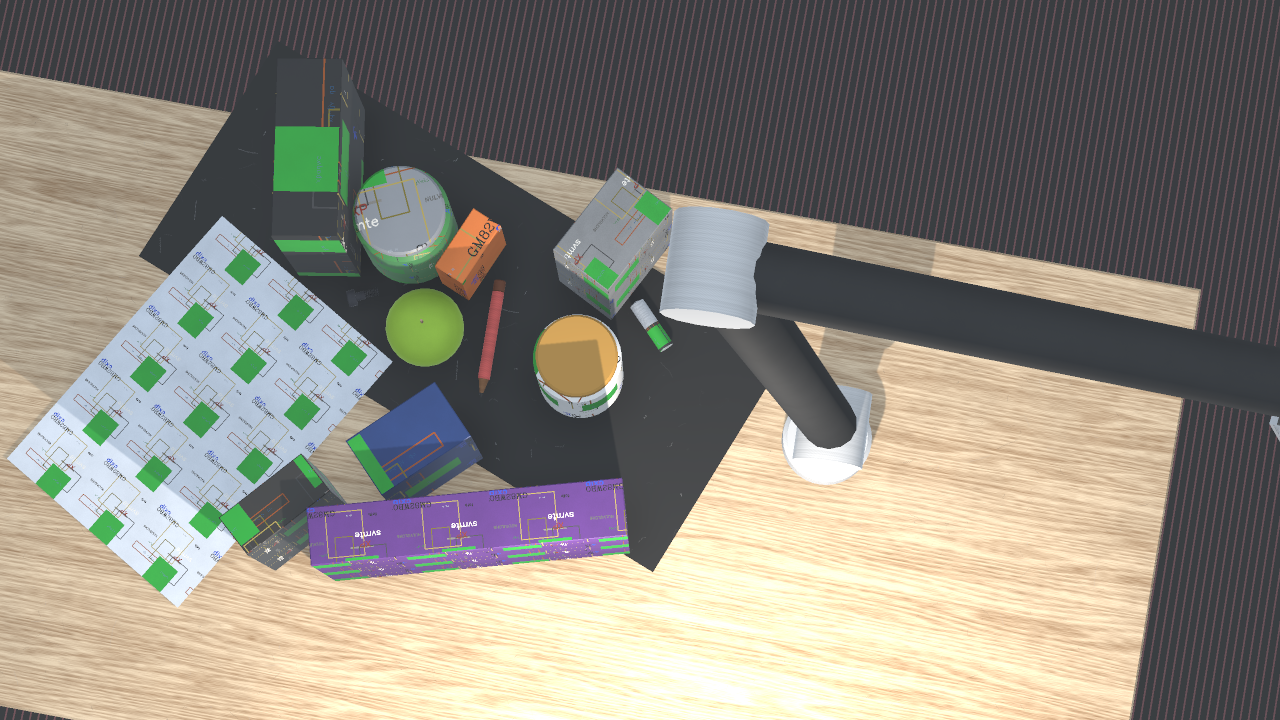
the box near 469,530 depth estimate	2.52 m
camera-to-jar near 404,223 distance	2.61 m
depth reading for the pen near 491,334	2.73 m
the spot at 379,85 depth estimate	3.59 m
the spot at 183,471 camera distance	2.72 m
